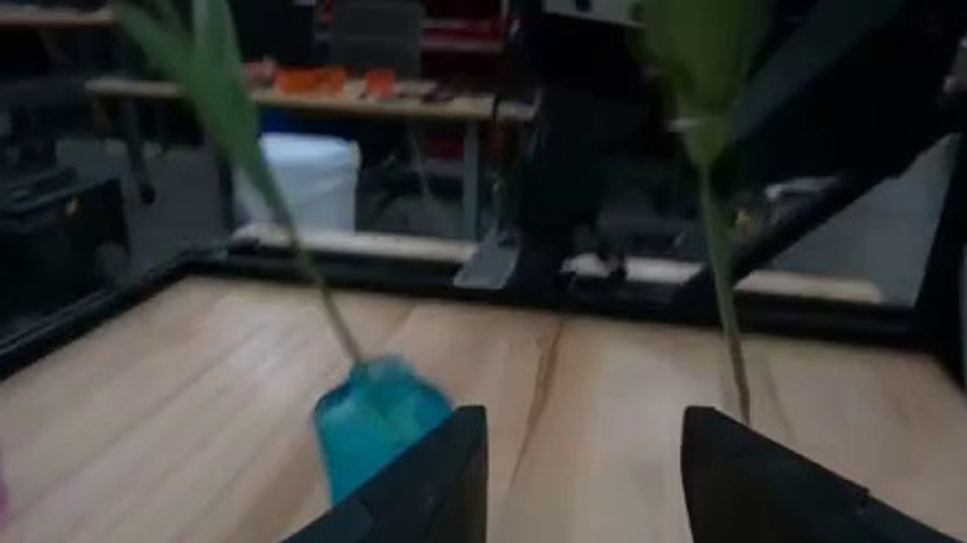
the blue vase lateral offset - left: 0.085 meters
